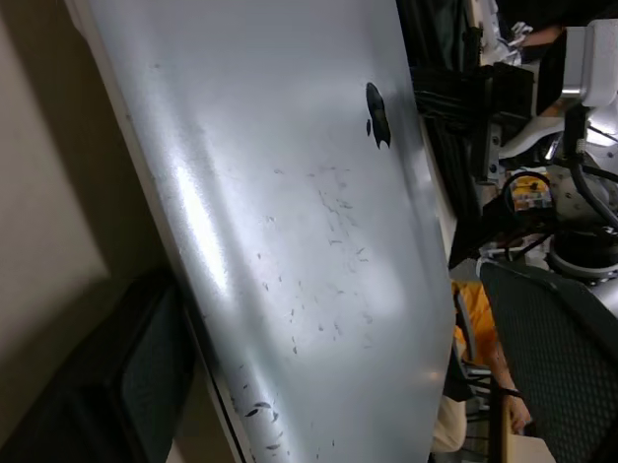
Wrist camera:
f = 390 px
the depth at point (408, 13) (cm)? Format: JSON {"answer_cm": 29.7}
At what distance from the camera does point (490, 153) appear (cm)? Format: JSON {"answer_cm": 26.8}
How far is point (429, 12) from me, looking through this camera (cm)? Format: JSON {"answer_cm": 30.2}
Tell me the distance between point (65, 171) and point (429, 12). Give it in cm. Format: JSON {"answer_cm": 31.2}
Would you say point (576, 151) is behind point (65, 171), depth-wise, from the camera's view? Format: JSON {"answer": true}
